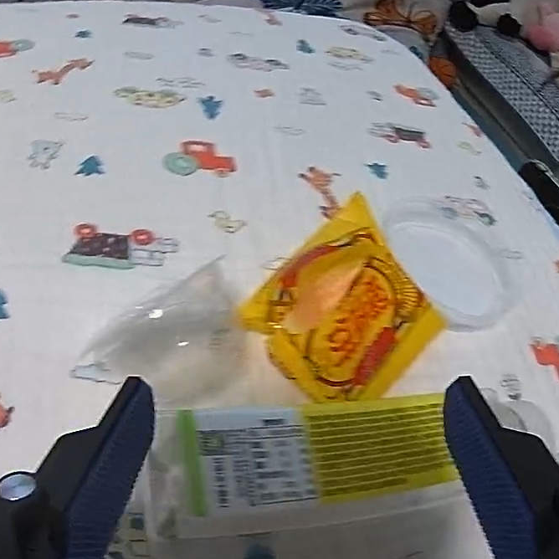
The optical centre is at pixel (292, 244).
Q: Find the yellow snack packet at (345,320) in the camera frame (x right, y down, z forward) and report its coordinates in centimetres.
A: (2.1, 2.8, 21.3)
